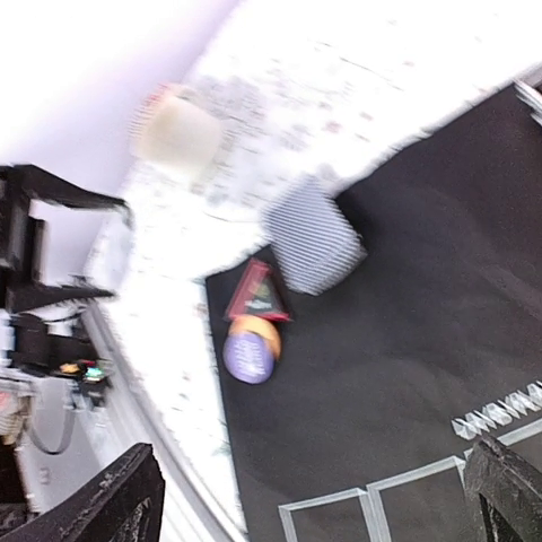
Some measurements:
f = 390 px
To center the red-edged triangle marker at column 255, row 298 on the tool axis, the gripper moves 51 millimetres to the left and 94 millimetres down.
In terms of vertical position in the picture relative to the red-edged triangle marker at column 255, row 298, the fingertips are further down.
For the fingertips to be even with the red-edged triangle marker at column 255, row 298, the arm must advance 256 millimetres.
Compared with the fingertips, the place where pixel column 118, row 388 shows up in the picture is higher.
